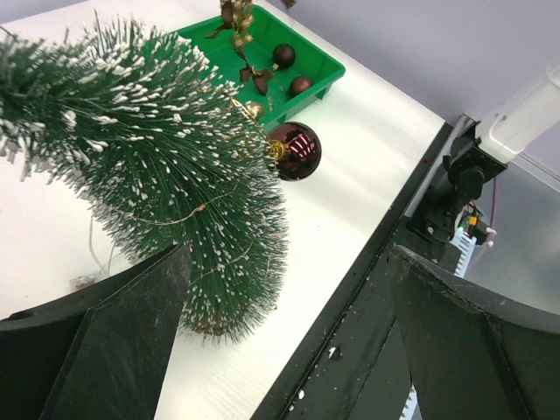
Operator: Is the width of the dark red bauble at (283, 54) shorter than 3 inches?
Robot: Yes.
Operator: Work out the camera-relative left/right, up/down and forward/back move that takes the dark red bauble at (283, 54) to the spot where the brown bauble at (300, 83) is. A rough figure will do.
Robot: Right by 1 inch, down by 3 inches and back by 2 inches.
